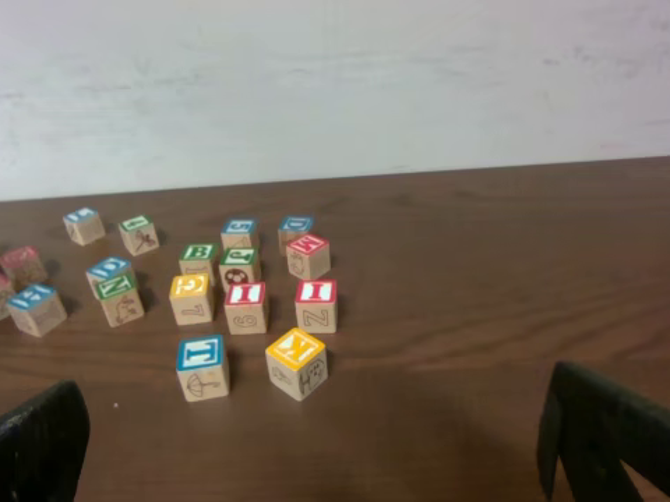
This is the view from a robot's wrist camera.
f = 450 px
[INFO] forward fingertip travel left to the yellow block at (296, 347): 17.8 cm
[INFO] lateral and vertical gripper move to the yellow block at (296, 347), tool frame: left: 0.7 cm / down: 11.6 cm
